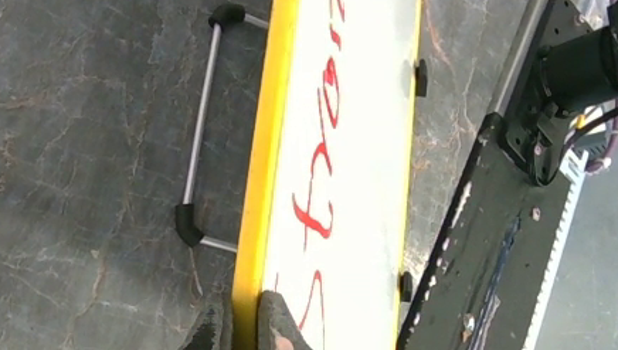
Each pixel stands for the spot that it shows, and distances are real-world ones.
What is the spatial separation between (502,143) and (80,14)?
35.6 cm

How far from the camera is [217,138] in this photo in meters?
0.38

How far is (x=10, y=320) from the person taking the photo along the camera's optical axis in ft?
0.93

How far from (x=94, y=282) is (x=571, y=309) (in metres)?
0.43

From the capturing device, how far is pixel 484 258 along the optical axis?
1.640ft

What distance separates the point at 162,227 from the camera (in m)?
0.34

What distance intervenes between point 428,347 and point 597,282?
0.762 ft

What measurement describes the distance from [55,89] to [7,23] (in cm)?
4.1

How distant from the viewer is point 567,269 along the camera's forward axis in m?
0.56

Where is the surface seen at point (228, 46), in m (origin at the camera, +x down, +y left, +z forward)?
(-0.081, 0.052, 0.396)

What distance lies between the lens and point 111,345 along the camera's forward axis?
310mm

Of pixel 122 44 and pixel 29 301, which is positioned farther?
pixel 122 44

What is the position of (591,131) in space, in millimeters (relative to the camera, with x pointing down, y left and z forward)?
(-40, -270, 619)

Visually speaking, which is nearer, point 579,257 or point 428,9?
point 428,9

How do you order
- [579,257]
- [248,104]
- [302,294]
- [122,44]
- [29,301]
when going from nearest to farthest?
[302,294], [29,301], [122,44], [248,104], [579,257]

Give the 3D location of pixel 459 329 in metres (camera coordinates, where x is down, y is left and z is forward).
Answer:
(0.118, -0.114, 0.469)

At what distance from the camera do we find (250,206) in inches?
5.63

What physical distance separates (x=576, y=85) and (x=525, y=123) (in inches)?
2.10

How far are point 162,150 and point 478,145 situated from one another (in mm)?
285

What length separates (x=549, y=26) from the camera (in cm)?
59.8

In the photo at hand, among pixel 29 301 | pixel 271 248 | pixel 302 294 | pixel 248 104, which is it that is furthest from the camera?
pixel 248 104

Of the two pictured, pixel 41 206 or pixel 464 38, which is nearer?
pixel 41 206

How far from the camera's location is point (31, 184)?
0.30 meters
